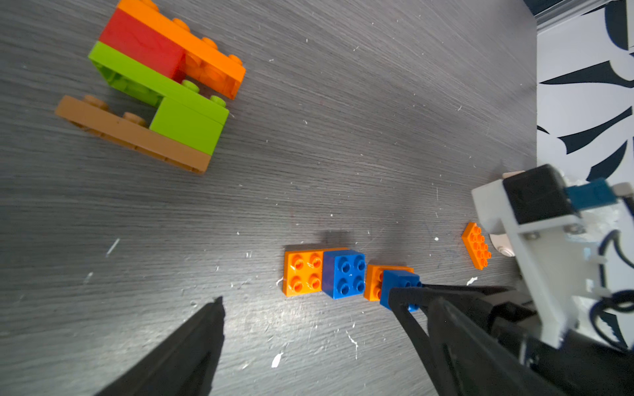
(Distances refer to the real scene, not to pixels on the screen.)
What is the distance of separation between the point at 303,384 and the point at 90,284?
0.556ft

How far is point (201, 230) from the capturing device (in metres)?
0.154

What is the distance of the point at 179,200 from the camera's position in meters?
0.148

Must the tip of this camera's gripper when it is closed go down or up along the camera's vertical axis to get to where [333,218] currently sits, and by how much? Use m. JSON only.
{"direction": "up", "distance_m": 0.026}

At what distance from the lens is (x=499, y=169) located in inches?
16.01

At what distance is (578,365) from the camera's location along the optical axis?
0.344ft

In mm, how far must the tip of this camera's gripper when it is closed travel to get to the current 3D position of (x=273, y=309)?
100

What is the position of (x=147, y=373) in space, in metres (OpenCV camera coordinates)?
(-0.048, 0.047, 0.061)

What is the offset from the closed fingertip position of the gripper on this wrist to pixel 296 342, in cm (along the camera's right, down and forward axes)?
(-2.1, 7.0, 9.2)

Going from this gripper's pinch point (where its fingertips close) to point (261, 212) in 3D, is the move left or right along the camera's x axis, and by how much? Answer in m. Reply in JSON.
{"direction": "left", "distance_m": 0.048}

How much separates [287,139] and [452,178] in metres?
0.255

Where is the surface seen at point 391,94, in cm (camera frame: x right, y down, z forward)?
(8.3, -10.7, 26.0)

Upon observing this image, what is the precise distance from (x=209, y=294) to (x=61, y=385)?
3.00 inches

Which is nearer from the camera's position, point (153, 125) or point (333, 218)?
point (153, 125)

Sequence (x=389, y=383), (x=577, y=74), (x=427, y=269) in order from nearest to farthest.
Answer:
(x=389, y=383) → (x=427, y=269) → (x=577, y=74)

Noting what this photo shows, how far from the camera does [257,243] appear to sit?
0.570 ft

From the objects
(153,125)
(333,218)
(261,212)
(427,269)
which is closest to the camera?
(153,125)

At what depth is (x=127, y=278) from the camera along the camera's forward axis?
5.23 inches

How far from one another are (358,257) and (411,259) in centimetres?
11.4

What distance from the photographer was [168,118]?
12.0 centimetres

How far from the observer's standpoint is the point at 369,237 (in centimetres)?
23.4

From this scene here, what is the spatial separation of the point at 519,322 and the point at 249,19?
258 mm

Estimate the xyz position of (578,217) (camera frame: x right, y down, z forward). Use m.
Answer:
(0.145, 0.014, 0.125)

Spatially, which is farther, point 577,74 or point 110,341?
point 577,74

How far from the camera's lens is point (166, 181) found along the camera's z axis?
0.475ft

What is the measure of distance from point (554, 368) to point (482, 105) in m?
0.386

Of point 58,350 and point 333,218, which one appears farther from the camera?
point 333,218
